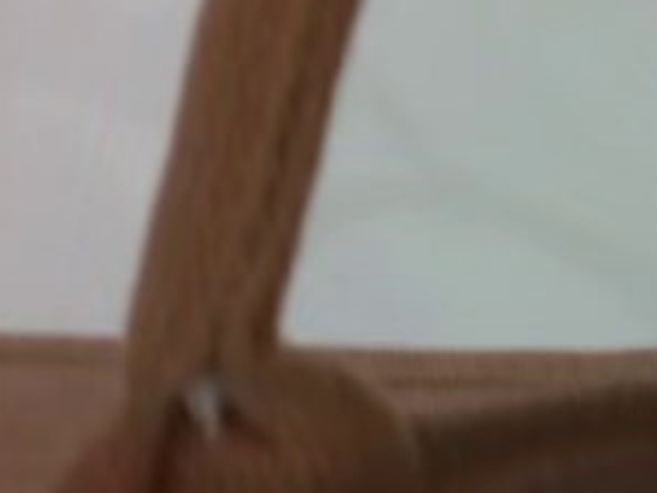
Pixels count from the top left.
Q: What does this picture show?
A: It's a blurry close-up of a brown, strap-like object in front of a pale background.
Q: Camera-to-spot at (596, 23) range in inches?
A: 19.7
Q: depth of the spot at (572, 71)
I need it in inches.
A: 18.7
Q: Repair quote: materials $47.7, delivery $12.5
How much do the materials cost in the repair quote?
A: $47.7
Q: Could you check which is nearer to the camera, the spot at (506, 244) or the point @ (607, 86)?
A: spot at (506, 244)
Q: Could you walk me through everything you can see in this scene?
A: A brown, strap-like piece rises at a slant from a rounded brown shape near the bottom, with a small whitish bit where they meet. Behind it is a pale, greyish-white surface, with a reddish-brown band running along the lower part. The whole view is quite blurry.
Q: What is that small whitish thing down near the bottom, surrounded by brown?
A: It's a small, pale, shiny-looking bit tucked into the brown material, but it's too blurry to say exactly what it is.
